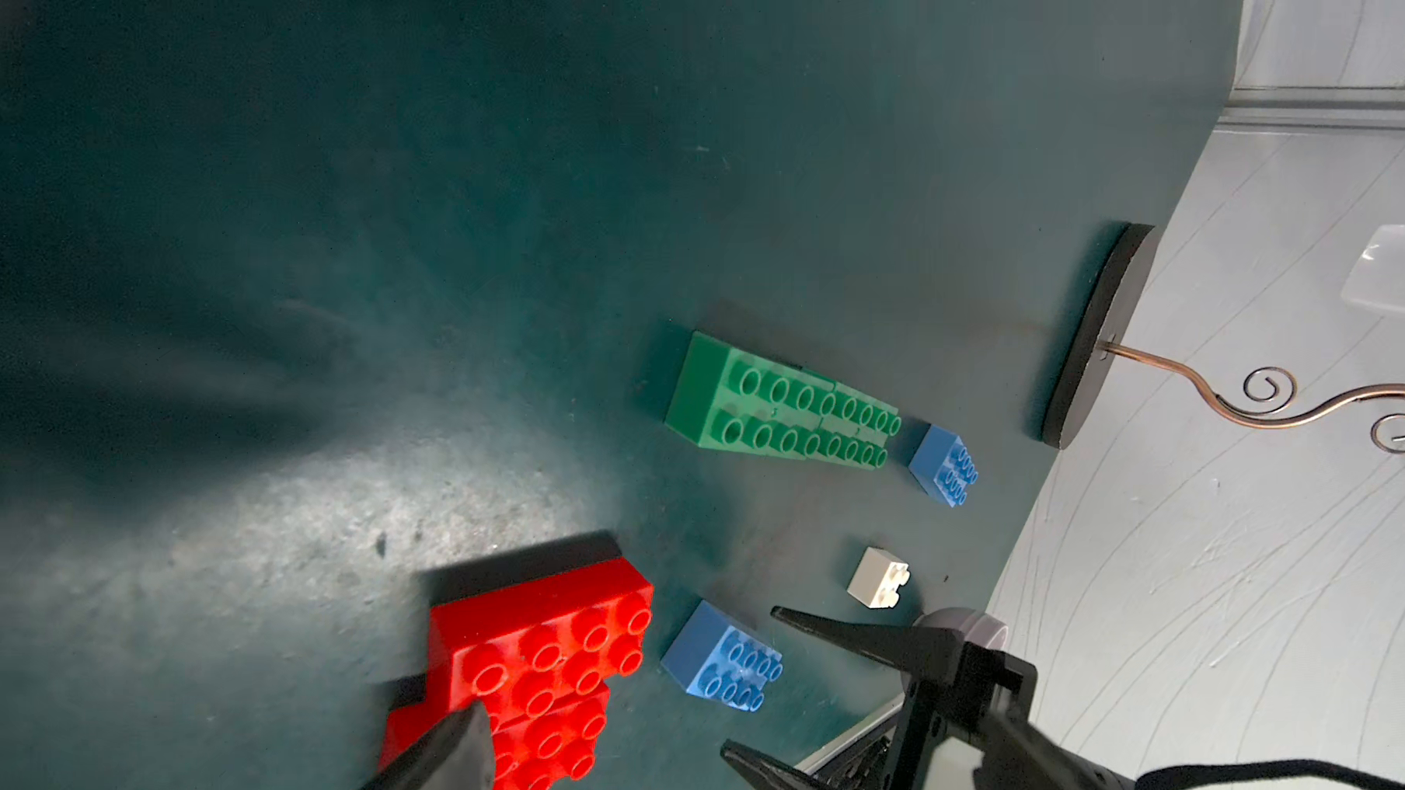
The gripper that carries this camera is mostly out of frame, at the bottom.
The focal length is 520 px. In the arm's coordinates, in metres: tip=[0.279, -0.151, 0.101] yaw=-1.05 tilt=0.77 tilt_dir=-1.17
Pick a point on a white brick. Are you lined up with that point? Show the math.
White brick: pixel (879, 576)
Spot straight below the gripper: (520, 515)
Offset right in the picture ≈ 0.196 m
Offset up in the picture ≈ -0.145 m
Picture right, in the arm's axes = (cos(yaw), sin(yaw)) = (cos(-1.05), sin(-1.05)) = (0.498, -0.867)
Picture up, in the arm's axes = (-sin(yaw), cos(yaw)) = (0.867, 0.498)
Move = offset right × picture right + offset up × picture up = 0.196 × (0.498, -0.867) + (-0.145) × (0.867, 0.498) = (-0.028, -0.242) m
Goal = tip + move = (0.279, -0.151) + (-0.028, -0.242) = (0.251, -0.393) m
Length of the move = √((-0.028)² + (-0.242)²) = 0.244 m
Lined up (within 0.02 m)? 0.244 ≥ 0.02, so no
